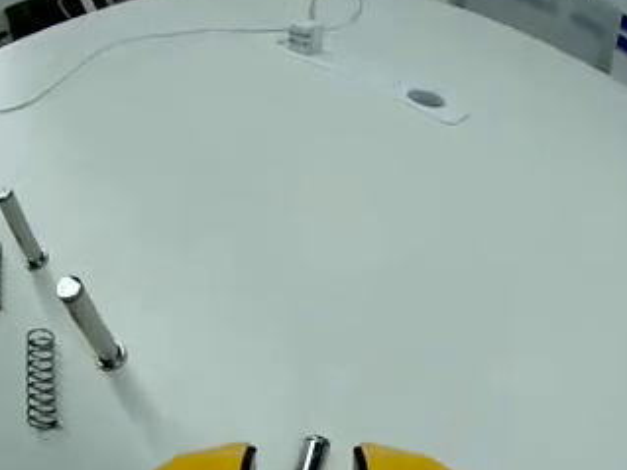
<question>What's the z-distance of point 608,152 from the camera?</question>
<answer>Roughly 39.9 cm</answer>
<question>How far away does point 79,8 sit from the point where this was shot?</question>
<answer>Roughly 178.2 cm</answer>
<question>Depth reading at point 494,469?</question>
<answer>Roughly 15.8 cm</answer>
<question>Please compare point 439,181 and point 348,280 and say which is nearer to the camera.</question>
<answer>Point 348,280</answer>
<question>what depth is point 38,280 at</question>
<answer>Roughly 21.4 cm</answer>
<question>Compute the depth of point 529,439 in camera coordinates.</question>
<answer>Roughly 16.9 cm</answer>
<question>What is the Euclidean distance between point 348,280 and point 38,280?</question>
<answer>Roughly 19.0 cm</answer>
